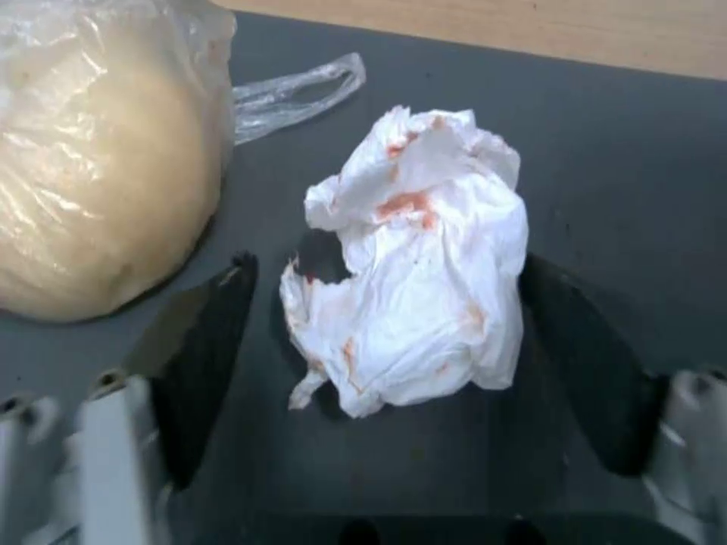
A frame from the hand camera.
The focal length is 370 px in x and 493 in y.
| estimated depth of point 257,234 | 13.5 centimetres |
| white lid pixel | Not in view |
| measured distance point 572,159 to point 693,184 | 5.3 centimetres |
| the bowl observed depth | Not in frame |
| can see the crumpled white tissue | True |
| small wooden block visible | False |
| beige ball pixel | 98,166 |
